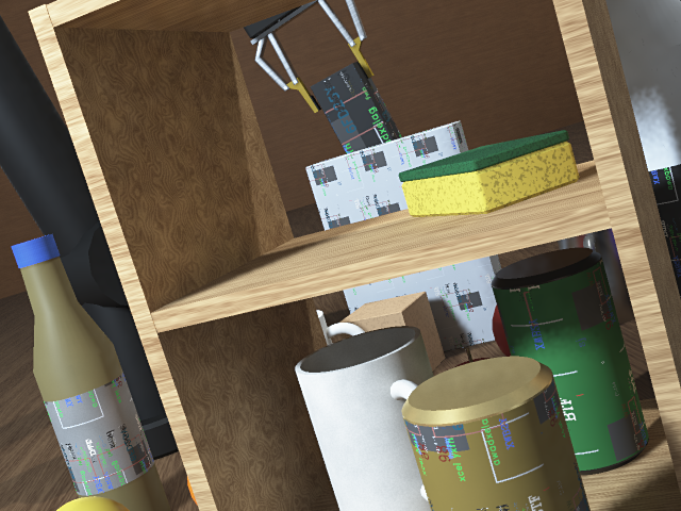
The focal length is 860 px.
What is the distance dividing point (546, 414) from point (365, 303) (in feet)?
1.77

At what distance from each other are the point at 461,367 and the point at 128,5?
24.8cm

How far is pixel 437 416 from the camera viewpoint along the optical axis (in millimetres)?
342

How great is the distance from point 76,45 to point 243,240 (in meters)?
0.17

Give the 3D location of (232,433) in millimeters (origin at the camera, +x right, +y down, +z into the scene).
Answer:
(-63, 104, 509)

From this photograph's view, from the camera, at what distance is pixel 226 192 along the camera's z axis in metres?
0.56

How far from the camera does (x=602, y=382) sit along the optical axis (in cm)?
48.1

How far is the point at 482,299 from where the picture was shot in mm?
862

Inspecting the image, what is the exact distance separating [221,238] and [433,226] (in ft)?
0.49

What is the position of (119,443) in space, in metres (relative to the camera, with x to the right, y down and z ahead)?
(-0.163, 0.139, 0.645)

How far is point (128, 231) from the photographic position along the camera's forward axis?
463 millimetres

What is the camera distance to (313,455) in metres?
0.59

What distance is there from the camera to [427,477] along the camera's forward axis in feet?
1.17

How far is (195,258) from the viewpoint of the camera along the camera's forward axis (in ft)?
1.69

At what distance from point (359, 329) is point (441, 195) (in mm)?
296

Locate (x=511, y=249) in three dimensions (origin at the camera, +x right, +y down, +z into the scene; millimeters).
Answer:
(77, -3, 388)

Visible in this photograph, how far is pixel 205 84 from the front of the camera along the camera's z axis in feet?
1.88
